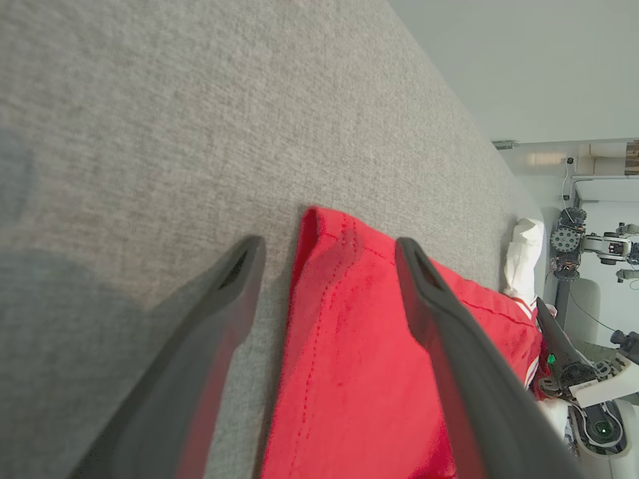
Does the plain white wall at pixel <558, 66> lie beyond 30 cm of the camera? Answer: Yep.
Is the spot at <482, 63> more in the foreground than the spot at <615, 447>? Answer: Nope.
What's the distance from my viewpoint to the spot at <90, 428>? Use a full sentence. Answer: The picture puts the spot at <90, 428> at a depth of 6.8 cm.
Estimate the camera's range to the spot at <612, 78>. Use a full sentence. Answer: The camera is separated from the spot at <612, 78> by 46.4 cm.
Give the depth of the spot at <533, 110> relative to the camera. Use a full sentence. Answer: Seen from the camera, the spot at <533, 110> lies at a depth of 60.5 cm.
